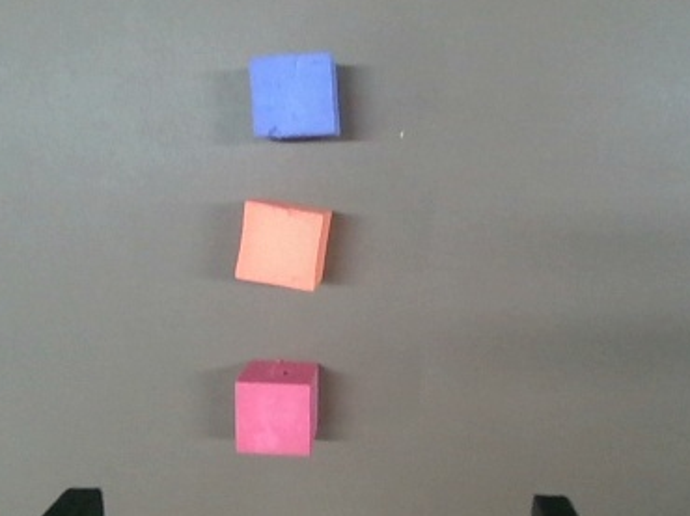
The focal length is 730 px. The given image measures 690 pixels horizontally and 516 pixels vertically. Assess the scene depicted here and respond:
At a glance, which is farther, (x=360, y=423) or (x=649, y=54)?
(x=360, y=423)

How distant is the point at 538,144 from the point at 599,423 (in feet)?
0.807

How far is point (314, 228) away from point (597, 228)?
23.6cm

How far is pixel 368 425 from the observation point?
0.628 m

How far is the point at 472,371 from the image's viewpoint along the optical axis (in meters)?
0.616

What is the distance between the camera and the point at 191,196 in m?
0.610

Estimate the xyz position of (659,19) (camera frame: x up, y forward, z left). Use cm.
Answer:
(19.0, 56.7, -25.0)

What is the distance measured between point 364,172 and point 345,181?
1.7cm

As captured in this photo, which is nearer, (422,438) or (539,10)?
(539,10)

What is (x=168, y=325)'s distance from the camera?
62.6cm

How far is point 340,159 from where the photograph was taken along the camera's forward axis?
599mm

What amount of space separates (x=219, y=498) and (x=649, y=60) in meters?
0.522

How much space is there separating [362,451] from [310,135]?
280mm

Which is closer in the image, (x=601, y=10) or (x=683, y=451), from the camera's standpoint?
(x=601, y=10)

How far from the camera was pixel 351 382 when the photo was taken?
2.047ft

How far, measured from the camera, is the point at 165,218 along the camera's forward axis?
614mm

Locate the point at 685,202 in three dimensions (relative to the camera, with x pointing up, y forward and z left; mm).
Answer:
(46, 586, -280)

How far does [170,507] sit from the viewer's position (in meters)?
0.649

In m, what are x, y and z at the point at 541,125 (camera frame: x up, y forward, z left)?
(0.108, 0.584, -0.160)

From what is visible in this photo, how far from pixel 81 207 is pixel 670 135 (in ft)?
1.615

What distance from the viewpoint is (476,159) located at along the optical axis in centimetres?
59.2
